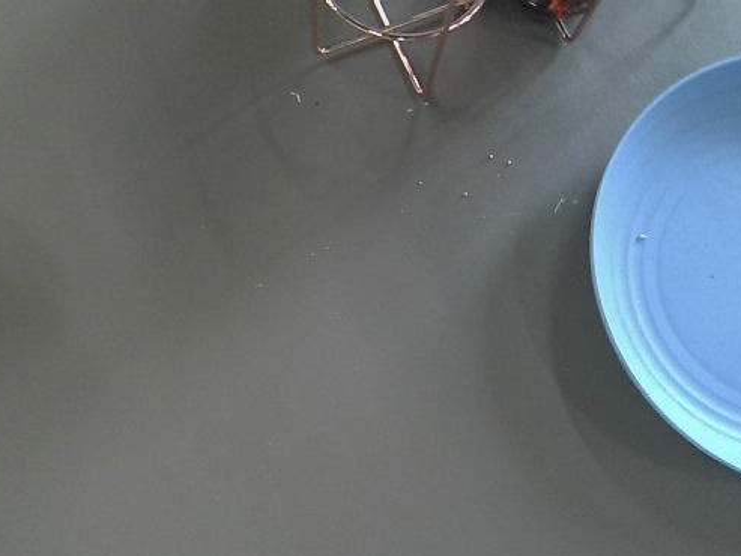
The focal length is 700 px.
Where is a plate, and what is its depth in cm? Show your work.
Position in the image: (707, 221)
Opposite edges: (707, 68), (707, 451)
Size in pixels = 451 − 68 = 383 px
Real size ≈ 19.5 cm
Distance = focal length × real size ÷ size in pixels = 700 × 19.5 ÷ 383 = 35.6 cm
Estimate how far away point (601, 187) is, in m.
0.34
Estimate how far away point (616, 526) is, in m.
0.35
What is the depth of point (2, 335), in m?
0.35
